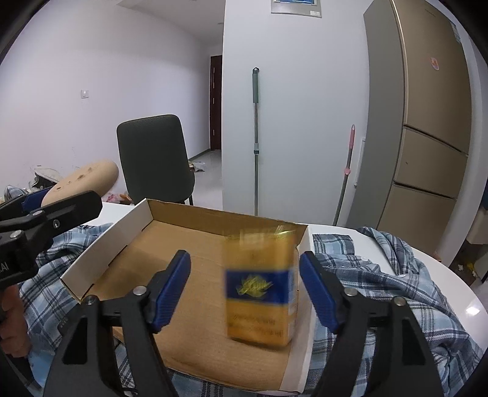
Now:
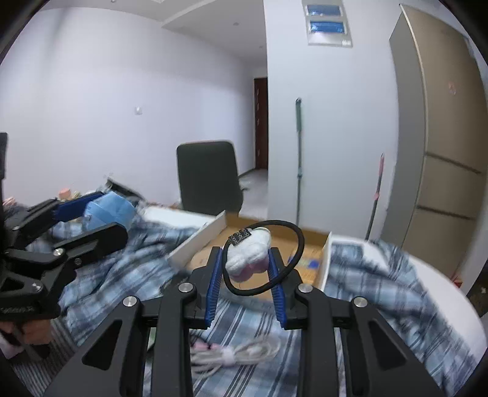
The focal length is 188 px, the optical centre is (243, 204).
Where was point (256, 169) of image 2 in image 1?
[211, 149]
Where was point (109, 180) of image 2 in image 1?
[36, 173]
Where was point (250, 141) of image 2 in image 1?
[205, 121]
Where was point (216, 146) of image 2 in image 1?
[160, 122]
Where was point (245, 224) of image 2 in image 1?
[176, 214]
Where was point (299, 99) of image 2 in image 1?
[256, 69]
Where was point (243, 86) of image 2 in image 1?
[198, 65]
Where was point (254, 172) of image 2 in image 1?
[209, 153]
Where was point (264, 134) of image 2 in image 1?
[219, 113]
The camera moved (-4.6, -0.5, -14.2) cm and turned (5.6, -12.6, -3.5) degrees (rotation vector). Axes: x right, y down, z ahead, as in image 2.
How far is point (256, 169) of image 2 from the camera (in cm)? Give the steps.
Match in image 1: (211, 149)
Lens distortion: small
With the camera's turn undone = (211, 149) rotated by (-5.6, 12.6, 3.5) degrees = (256, 168)
Shift in y = 168 - 169 = -1 px, too small to triangulate
Depth by eye ≈ 434.9 cm
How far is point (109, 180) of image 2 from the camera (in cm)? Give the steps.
Match in image 1: (36, 173)
Lens distortion: too large to triangulate
Depth by eye ≈ 55.5 cm
